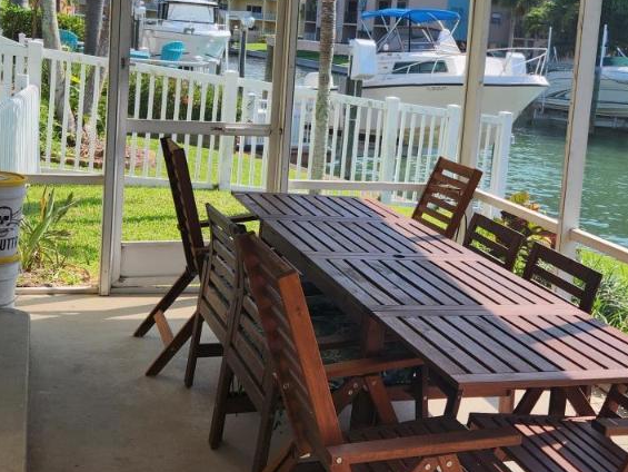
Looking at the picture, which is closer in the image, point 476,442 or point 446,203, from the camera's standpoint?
point 476,442

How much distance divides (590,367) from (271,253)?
98 cm

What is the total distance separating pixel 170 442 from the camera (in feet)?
12.2

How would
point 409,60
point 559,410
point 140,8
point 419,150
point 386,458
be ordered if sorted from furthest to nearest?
point 409,60, point 419,150, point 140,8, point 559,410, point 386,458

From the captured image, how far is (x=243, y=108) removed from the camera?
586 centimetres

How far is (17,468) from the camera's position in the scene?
2.92 metres

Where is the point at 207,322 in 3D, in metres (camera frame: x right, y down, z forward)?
(-0.44, 0.35, 3.83)

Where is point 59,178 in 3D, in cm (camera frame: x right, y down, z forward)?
(-154, -37, 564)

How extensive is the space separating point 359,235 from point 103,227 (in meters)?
2.16

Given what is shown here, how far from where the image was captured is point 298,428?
103 inches

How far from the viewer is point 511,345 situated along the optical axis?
2.68 m

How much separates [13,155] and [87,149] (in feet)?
1.73

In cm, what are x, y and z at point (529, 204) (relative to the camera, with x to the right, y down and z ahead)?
(150, -22, 598)

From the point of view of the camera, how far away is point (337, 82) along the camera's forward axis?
43.5 feet

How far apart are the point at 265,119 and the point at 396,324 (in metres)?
3.32

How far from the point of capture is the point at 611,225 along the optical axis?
502 cm

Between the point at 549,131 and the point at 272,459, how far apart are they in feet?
11.3

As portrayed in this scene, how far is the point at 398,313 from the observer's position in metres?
2.93

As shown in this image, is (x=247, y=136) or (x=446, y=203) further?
(x=247, y=136)

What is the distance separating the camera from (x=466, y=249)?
13.2ft

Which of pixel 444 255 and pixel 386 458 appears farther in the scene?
pixel 444 255

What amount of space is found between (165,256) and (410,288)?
2976 mm

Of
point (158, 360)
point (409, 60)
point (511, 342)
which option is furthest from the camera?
point (409, 60)
